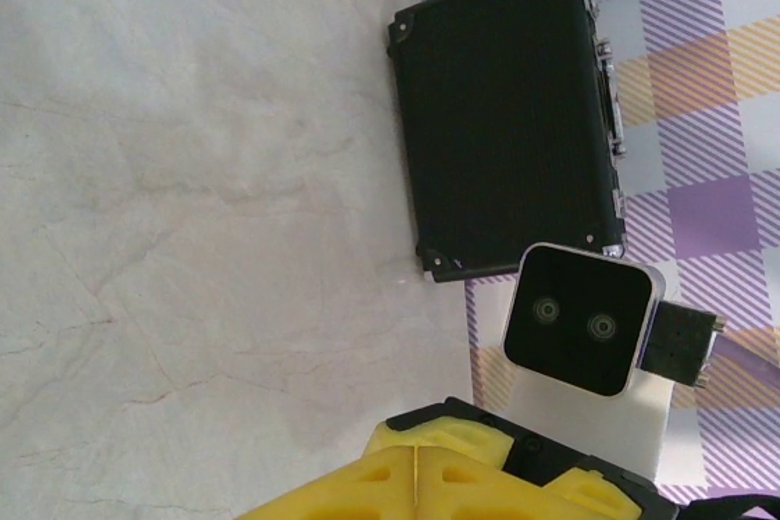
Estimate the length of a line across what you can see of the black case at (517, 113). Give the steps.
True size ≈ 21.4 cm
Edges: (403, 129), (613, 100)
Size in pixels = √((613 - 403)² + (129 - 100)²) = 212 px
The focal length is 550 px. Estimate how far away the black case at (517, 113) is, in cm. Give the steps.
Depth = focal length × true size / size in pixels = 550 × 21.4 / 212 = 55.5 cm
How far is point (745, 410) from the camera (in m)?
0.606
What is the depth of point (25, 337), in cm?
25.6
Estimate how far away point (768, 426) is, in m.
0.595
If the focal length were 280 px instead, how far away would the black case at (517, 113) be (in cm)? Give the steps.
Depth = focal length × true size / size in pixels = 280 × 21.4 / 212 = 28.3 cm
